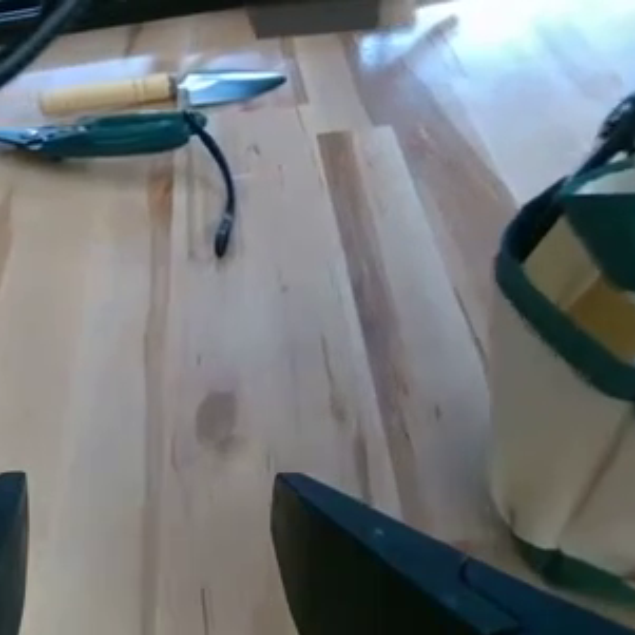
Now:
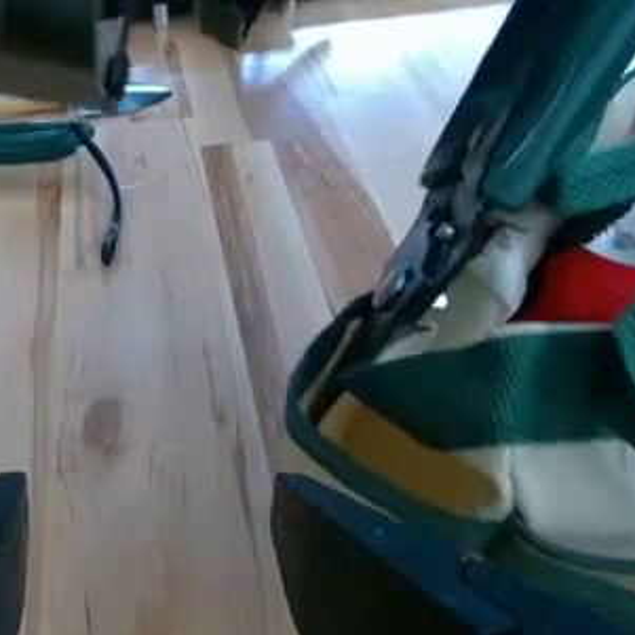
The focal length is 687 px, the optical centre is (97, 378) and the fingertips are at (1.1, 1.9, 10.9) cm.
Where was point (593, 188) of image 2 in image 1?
out of view
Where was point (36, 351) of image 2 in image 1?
[149, 343]
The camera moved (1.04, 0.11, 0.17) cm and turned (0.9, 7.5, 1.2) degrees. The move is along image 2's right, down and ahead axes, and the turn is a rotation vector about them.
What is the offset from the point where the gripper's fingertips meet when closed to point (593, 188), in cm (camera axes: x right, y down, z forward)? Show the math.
Same point in image 1: out of view, so can't triangulate
Depth by eye ≈ 13.7 cm
Right of the camera = (x − centre x) × depth / focal length = (593 − 97) × 13.7 / 687 = 9.9 cm
Down from the camera = (y − centre y) × depth / focal length = (188 − 378) × 13.7 / 687 = -3.8 cm
From the fingertips = (right, down, depth) − fingertips = (9.9, -3.8, 13.7) − (1.1, 1.9, 10.9) = (8.8, -5.7, 2.8) cm
Is that point where the fingertips would close? no
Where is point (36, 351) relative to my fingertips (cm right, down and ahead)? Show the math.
Same point in image 1: (149, 343)
Lens distortion: small
Corrected for the turn = (149, 343) rotated by (-0.9, -7.5, -1.2) degrees = (58, 354)
Shift in x = 58 − 36 = 22 px
Pixels from centre = 58 − 97 = -39 px
Depth = (focal length × move right − pixels from centre × move ahead) / shift = (687 × 1.04 − (-39) × 0.17) / 22 = (714.48 − (-6.63)) / 22 = 721.11 / 22 = 32.8 cm
Right of the camera = (x − centre x) × depth / focal length = (36 − 97) × 32.8 / 687 = -2.9 cm
Down from the camera = (y − centre y) × depth / focal length = (351 − 378) × 32.8 / 687 = -1.3 cm
From the fingertips = (right, down, depth) − fingertips = (-2.9, -1.3, 32.8) − (1.1, 1.9, 10.9) = (-4.0, -3.2, 21.9) cm
Is that point where the fingertips would close? no
